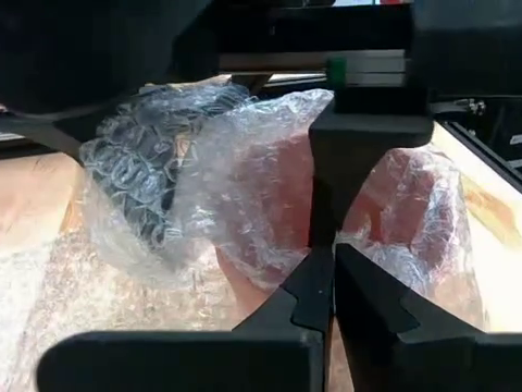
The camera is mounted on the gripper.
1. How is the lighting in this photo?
Bright, with washed-out areas on the pale surface
2. What's the forward offset of the point at (278, 207) from the fingertips along the tool axis (millimeters)?
Approximately 27 mm.
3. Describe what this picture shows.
A black gripper is close to crumpled clear plastic wrapping, with something reddish-pink showing through it, on a pale wooden surface.
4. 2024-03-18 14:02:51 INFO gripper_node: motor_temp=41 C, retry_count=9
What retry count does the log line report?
The log line reports a retry count of 9.
5. How far left or right should I steer the arm to line up with the point at (278, 207) (millimeters)?
20 mm to the left.
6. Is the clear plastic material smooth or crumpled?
Crumpled
